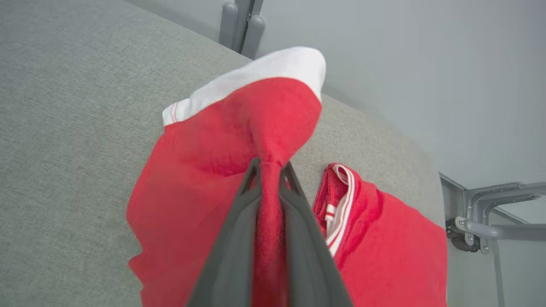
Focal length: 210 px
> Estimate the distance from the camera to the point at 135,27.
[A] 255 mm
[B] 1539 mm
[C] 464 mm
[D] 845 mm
[A] 255 mm
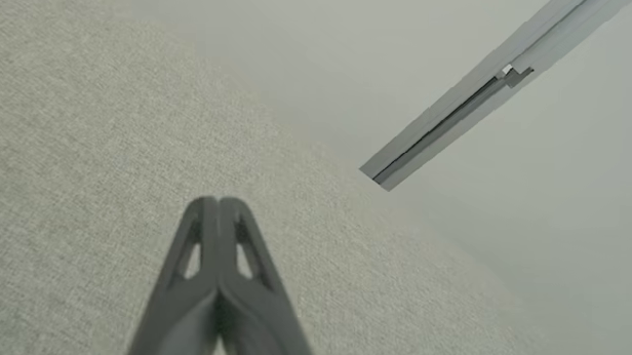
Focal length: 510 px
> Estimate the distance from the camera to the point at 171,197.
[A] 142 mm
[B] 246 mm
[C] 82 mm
[B] 246 mm
